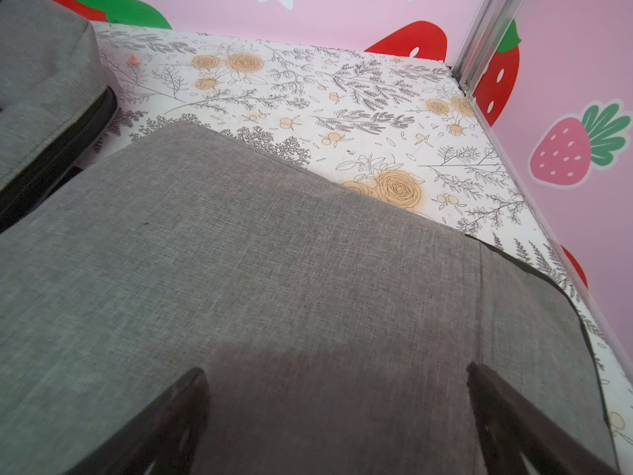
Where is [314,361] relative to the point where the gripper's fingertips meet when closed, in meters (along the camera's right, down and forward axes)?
(-0.009, 0.000, 0.020)

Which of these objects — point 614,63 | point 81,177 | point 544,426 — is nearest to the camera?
point 544,426

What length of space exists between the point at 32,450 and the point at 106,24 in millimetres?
409

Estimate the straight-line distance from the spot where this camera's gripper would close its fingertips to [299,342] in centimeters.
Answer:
2.9

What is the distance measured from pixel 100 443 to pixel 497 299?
7.30 inches

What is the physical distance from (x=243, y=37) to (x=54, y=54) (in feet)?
0.694

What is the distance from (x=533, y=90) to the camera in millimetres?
298

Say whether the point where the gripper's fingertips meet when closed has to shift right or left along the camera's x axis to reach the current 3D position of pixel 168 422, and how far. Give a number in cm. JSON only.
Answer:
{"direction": "left", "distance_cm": 4.9}

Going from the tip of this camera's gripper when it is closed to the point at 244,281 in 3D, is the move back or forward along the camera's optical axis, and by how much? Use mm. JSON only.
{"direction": "forward", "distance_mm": 34}

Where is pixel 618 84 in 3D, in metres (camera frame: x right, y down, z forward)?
(0.277, -0.130, 0.220)

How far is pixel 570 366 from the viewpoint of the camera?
0.439 ft

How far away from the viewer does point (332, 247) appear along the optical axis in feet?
0.479

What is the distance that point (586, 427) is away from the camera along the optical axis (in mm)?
117

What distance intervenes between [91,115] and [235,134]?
0.321 ft

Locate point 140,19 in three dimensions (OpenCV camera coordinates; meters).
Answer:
(-0.212, -0.248, 0.340)

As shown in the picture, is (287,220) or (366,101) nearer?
(287,220)

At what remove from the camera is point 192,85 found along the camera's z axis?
0.281 metres

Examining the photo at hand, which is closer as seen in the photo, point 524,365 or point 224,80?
point 524,365

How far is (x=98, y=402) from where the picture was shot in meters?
0.101

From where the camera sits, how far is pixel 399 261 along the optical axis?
0.484 feet

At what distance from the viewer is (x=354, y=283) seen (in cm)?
13.6

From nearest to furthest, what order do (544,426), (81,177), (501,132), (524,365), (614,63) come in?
(544,426) < (524,365) < (81,177) < (614,63) < (501,132)

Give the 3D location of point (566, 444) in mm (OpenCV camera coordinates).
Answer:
(59, 45, 58)

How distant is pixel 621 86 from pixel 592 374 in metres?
0.246

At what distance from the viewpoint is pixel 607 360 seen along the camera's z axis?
0.163m

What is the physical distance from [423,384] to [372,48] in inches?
16.02

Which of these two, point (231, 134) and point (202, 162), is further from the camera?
point (231, 134)
